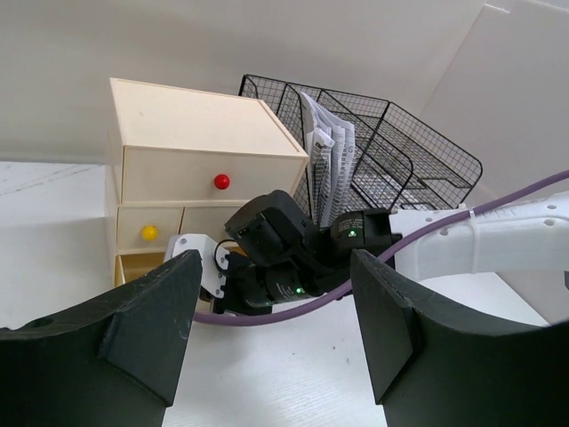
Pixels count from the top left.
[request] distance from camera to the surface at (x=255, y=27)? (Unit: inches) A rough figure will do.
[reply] 26 in.
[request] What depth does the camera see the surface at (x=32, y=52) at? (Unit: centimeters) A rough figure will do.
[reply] 55 cm.
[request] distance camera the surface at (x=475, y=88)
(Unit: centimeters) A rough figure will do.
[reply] 89 cm.
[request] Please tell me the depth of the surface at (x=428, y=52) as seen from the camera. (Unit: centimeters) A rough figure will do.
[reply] 89 cm.
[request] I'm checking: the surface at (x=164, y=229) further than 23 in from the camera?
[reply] No.
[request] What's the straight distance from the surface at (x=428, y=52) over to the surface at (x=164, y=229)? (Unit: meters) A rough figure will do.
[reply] 0.81 m.
